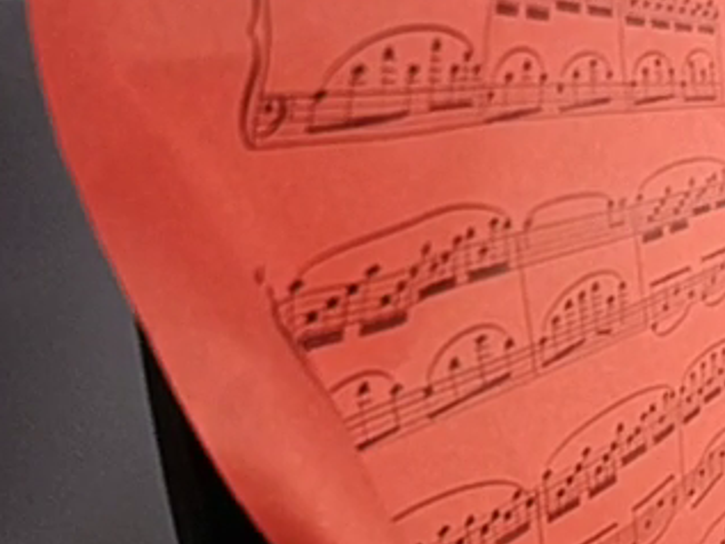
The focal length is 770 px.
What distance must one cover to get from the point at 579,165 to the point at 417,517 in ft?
0.226

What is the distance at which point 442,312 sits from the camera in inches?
4.52

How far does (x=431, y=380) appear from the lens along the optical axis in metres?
0.113

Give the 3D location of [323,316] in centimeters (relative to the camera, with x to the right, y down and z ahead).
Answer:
(-0.5, 0.6, 10.2)

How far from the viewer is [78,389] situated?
54.7cm

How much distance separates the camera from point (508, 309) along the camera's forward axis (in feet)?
0.405

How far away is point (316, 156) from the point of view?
10.1 centimetres

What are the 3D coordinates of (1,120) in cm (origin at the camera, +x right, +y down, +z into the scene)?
(-23.1, -9.2, 44.9)

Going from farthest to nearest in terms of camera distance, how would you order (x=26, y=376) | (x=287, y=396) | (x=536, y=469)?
(x=26, y=376) > (x=536, y=469) > (x=287, y=396)

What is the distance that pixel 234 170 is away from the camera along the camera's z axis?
0.305 ft

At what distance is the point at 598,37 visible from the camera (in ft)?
0.454

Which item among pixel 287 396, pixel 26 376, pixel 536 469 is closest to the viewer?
pixel 287 396

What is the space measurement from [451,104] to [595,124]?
3.8cm

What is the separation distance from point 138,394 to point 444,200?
52.6 cm

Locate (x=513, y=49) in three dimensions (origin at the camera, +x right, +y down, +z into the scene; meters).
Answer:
(0.025, -0.037, 0.124)

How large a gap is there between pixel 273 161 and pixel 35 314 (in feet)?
1.515

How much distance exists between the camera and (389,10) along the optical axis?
0.108 metres

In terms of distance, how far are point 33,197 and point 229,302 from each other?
17.44 inches

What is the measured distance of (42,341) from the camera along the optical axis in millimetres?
514

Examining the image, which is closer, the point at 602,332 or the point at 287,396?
the point at 287,396

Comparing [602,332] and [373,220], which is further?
[602,332]

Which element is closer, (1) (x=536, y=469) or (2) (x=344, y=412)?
(2) (x=344, y=412)
